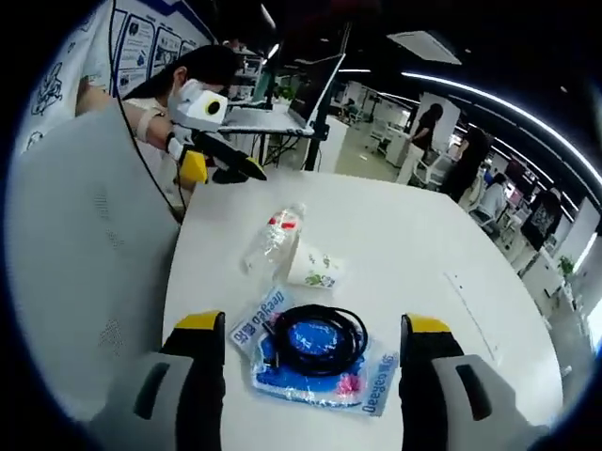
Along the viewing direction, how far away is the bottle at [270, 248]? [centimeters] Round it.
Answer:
About 28 centimeters
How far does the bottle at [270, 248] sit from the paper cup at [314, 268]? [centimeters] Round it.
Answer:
About 7 centimeters
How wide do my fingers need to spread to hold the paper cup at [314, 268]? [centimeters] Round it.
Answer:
About 5 centimeters
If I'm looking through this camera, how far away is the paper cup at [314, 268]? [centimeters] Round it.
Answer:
About 26 centimeters
